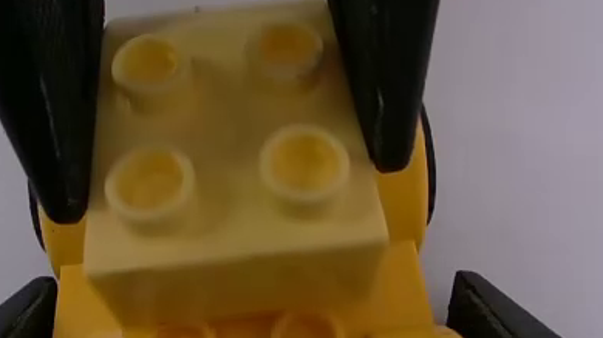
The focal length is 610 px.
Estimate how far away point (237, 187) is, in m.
0.072
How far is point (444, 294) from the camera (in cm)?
10.2
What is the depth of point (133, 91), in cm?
7.7
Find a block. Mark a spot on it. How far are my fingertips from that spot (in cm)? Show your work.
Where the fingertips would meet: at (258, 311), depth: about 9.5 cm
Block: at (232, 206), depth: about 7.1 cm
Forward = object depth - fingertip depth = 7.1 - 9.5 = -2.4 cm
Right of the fingertips: about -0.3 cm
Down from the fingertips: about -2.1 cm
Total distance = sqrt(forward^2 + right^2 + down^2) = sqrt((-2.4)^2 + (-0.3)^2 + (-2.1)^2) = 3.2 cm
